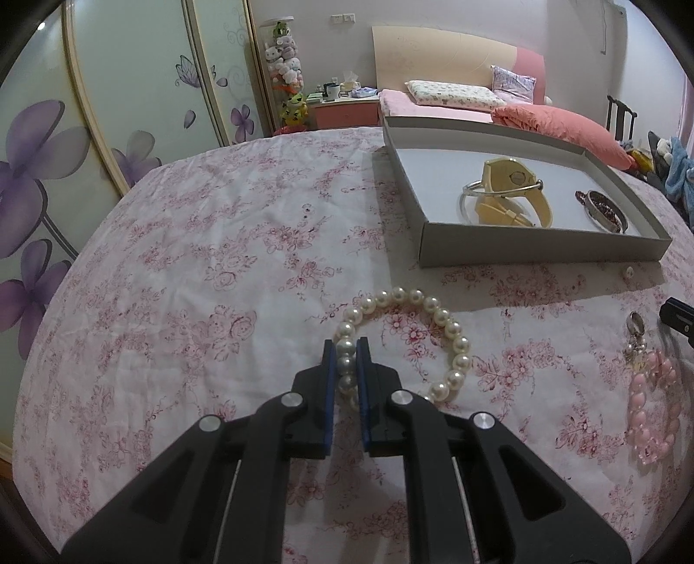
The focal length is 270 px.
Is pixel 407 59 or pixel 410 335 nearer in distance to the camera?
pixel 410 335

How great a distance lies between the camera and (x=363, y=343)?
0.116 metres

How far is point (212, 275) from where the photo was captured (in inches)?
6.75

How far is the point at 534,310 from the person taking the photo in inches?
5.18

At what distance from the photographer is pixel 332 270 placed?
16.4 centimetres

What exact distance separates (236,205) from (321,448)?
22.2cm

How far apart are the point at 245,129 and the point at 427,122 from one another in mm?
1616

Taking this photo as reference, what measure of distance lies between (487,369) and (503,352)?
0.047ft

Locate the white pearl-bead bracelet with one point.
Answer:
(439, 313)

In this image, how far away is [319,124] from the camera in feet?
5.312

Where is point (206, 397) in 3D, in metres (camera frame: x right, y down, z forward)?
(-0.073, 0.060, 0.116)

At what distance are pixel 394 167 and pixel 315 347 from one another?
172 mm

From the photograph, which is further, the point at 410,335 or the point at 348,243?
the point at 348,243

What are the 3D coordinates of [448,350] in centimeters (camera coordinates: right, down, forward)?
(5.1, 3.4, 12.4)

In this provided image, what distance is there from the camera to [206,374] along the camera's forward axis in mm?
125

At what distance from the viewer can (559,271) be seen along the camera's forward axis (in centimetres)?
14.6

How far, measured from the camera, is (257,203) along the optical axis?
0.733 ft

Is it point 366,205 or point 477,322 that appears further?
point 366,205
